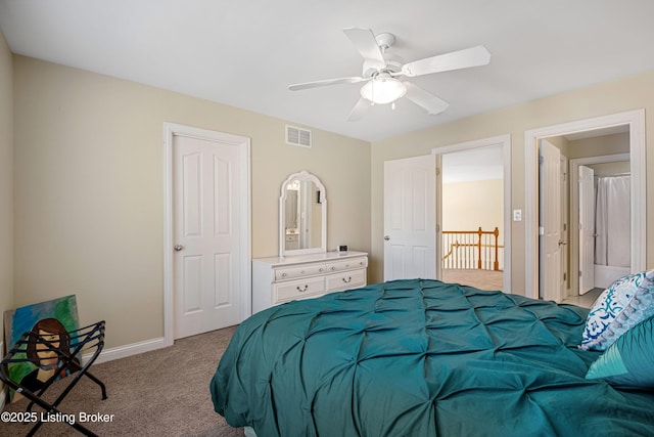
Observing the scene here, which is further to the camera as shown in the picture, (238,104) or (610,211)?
(610,211)

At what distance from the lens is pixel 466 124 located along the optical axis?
3.80m

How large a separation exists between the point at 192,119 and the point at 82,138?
948 millimetres

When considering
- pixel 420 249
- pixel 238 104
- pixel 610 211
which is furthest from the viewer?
pixel 610 211

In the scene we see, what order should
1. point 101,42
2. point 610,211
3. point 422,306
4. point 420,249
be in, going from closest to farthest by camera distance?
point 422,306
point 101,42
point 420,249
point 610,211

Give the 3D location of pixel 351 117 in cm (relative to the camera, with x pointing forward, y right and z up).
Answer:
(270, 21, 87)

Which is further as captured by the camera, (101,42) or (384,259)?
(384,259)

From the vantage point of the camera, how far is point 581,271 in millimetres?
4758

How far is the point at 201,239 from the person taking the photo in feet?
10.7

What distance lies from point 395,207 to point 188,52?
3147mm

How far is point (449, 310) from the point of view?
5.59ft

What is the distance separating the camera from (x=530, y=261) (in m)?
3.35

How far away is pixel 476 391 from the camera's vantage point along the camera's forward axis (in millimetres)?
930

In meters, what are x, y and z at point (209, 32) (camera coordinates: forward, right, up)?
(2.11, -0.79, 1.25)

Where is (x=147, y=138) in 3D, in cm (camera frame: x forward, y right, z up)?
(289, -165, 73)

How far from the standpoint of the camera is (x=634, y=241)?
274 cm

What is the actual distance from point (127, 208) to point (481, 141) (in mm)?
3779

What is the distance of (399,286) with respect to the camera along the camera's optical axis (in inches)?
90.4

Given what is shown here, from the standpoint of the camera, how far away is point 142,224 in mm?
2855

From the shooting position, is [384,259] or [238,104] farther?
[384,259]

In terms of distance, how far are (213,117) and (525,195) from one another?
346 cm

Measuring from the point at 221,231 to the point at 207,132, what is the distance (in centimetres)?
106

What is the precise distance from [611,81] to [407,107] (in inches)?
70.8
